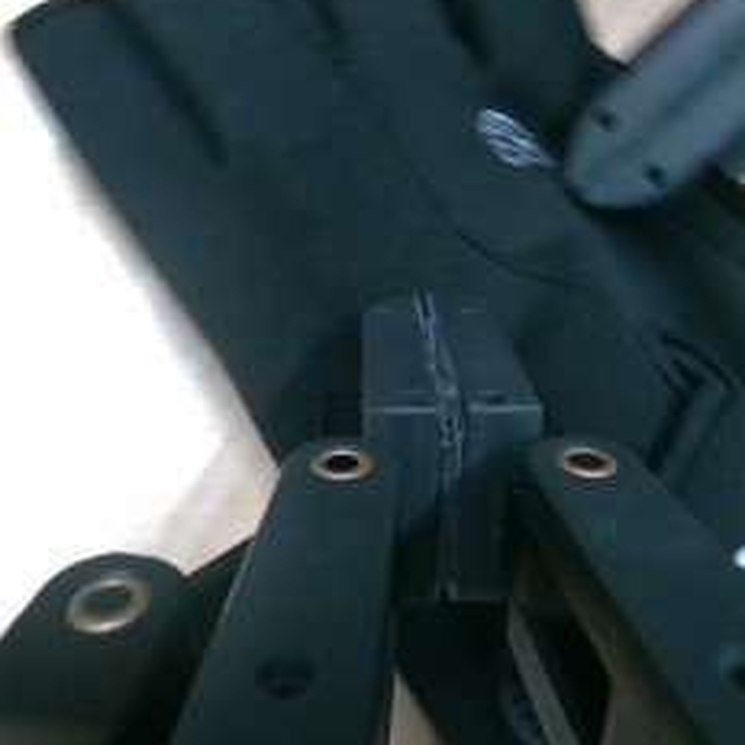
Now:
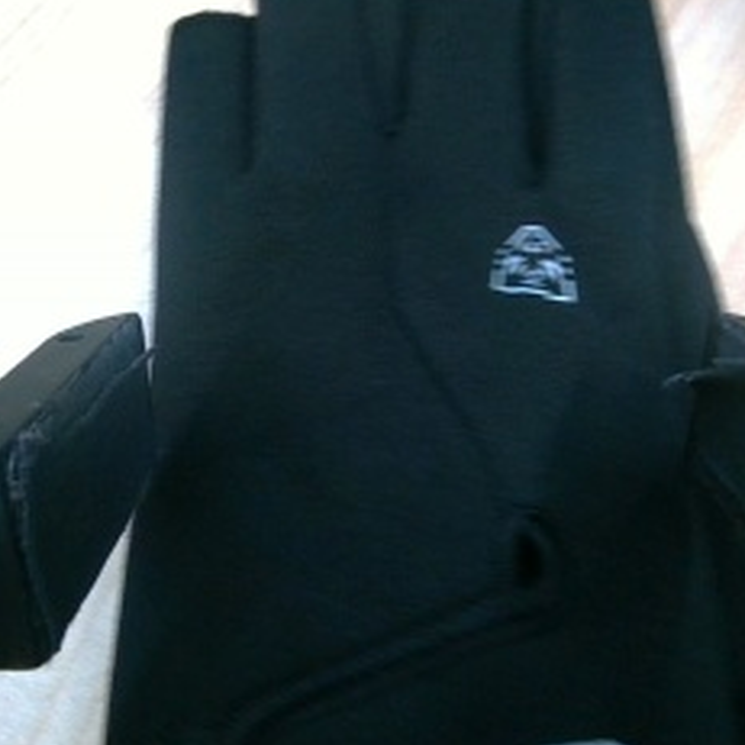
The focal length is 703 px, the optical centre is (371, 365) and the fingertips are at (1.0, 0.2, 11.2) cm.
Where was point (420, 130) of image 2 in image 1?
[364, 50]
